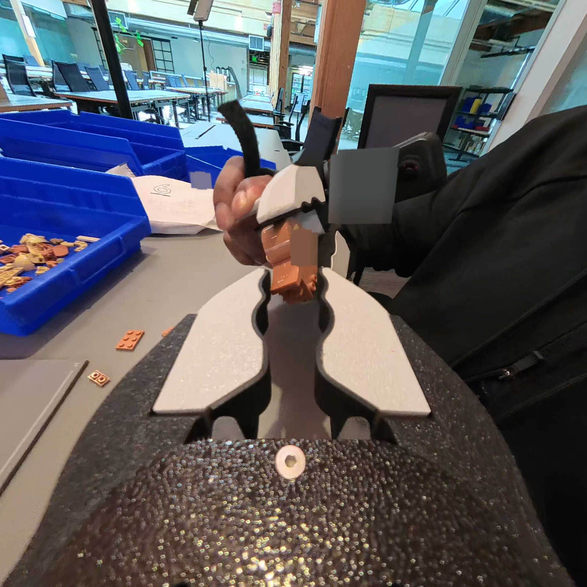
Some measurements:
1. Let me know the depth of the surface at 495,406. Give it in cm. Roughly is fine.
Approximately 21 cm
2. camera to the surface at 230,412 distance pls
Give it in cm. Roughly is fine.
Approximately 7 cm
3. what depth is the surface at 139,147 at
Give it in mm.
Approximately 651 mm
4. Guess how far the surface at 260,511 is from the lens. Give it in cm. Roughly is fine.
Approximately 4 cm
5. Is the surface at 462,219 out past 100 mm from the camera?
Yes
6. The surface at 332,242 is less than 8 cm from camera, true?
No
